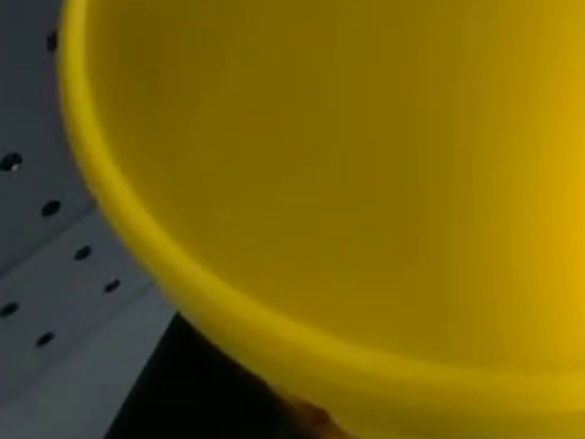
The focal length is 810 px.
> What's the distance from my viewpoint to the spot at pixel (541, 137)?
56 millimetres
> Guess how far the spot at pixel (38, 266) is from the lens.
257 millimetres
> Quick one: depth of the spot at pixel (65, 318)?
279 millimetres
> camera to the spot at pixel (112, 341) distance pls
289 millimetres
